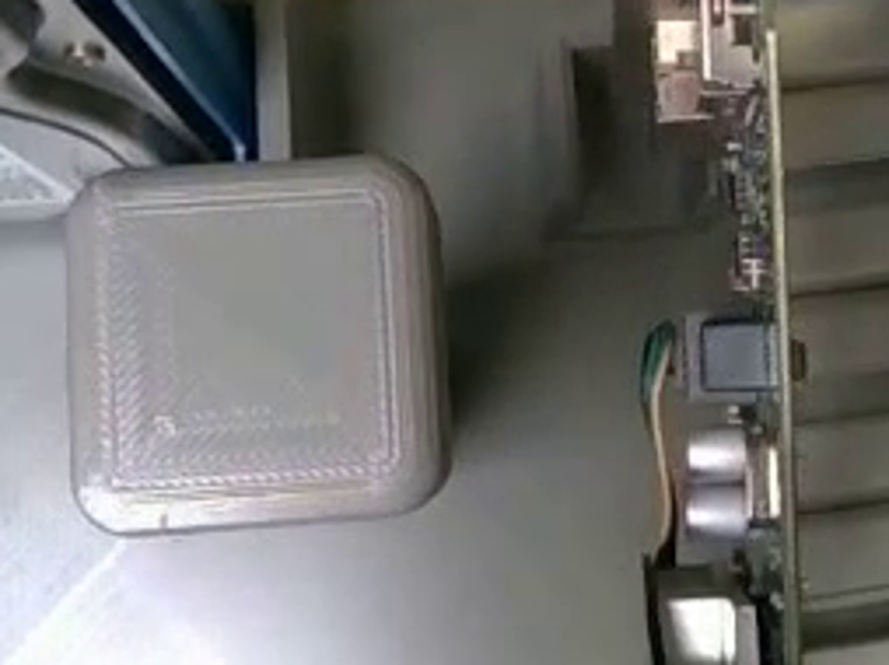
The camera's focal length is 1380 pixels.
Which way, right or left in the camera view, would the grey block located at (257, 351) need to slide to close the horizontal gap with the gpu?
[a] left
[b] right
[b] right
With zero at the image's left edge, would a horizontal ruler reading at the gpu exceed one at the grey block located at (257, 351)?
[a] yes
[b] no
[a] yes
